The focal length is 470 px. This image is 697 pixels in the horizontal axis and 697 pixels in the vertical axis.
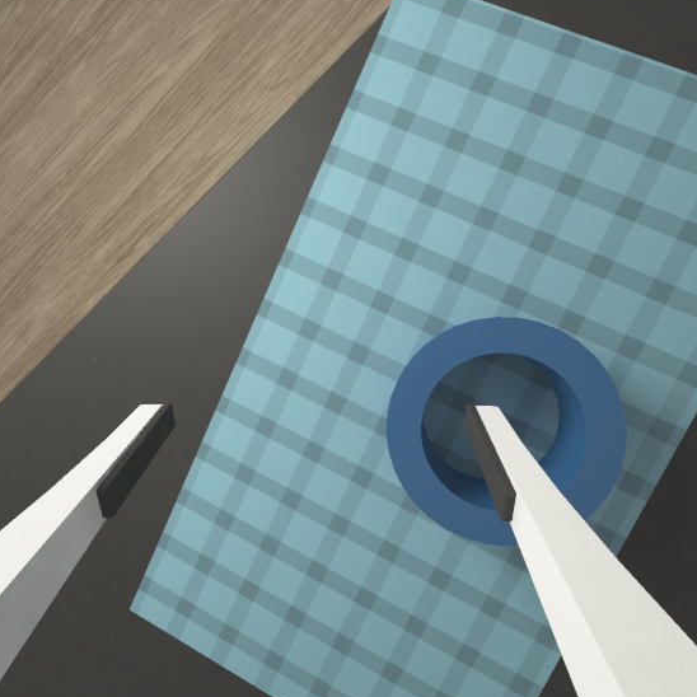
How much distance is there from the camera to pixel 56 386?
12.58 inches

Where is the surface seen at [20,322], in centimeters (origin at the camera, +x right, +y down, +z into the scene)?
(-86.5, -6.9, 123.7)

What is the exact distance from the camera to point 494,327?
0.220 meters

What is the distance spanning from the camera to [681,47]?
0.245 meters

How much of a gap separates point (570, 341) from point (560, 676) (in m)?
0.201

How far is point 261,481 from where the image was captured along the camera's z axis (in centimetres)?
29.5

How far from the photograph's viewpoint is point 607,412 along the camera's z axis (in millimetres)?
213

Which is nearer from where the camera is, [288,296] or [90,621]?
[288,296]

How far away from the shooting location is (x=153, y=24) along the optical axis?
1.136m

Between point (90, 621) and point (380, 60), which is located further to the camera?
point (90, 621)

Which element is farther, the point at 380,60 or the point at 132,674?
the point at 132,674

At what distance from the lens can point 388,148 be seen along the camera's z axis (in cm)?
27.3

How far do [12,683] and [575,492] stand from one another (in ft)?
1.330

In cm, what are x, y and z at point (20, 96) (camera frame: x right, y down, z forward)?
(-84.7, -65.3, 120.9)

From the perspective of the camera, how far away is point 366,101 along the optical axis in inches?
10.78

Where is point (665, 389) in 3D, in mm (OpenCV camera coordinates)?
(172, 22, 252)

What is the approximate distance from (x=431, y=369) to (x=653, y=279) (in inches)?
5.32

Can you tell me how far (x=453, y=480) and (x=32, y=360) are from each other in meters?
1.329

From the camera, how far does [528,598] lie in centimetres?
26.9

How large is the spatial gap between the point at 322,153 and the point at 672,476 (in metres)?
0.270

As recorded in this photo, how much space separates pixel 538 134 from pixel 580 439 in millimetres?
166
